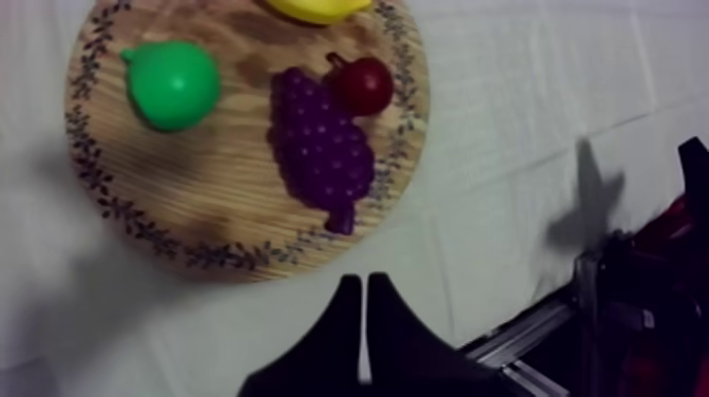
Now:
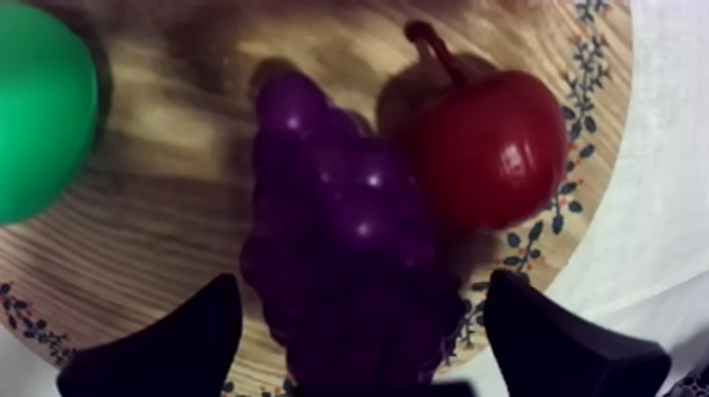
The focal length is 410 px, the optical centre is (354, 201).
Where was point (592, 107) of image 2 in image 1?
[409, 72]
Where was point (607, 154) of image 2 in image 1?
[424, 90]
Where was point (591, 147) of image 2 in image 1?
[415, 88]
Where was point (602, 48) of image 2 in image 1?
[407, 48]
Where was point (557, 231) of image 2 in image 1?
[411, 128]
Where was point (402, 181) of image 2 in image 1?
[333, 93]
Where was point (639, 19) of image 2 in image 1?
[427, 33]
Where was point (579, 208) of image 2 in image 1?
[419, 116]
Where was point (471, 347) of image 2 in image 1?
[391, 198]
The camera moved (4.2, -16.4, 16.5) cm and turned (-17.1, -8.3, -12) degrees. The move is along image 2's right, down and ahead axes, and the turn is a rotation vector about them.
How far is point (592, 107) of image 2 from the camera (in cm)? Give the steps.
Same point in image 1: (409, 72)
Lens distortion: too large to triangulate
Depth by eye: about 13.8 cm
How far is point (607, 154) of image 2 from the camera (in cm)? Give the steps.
Same point in image 1: (424, 90)
Lens distortion: too large to triangulate
Depth by eye: about 14.4 cm
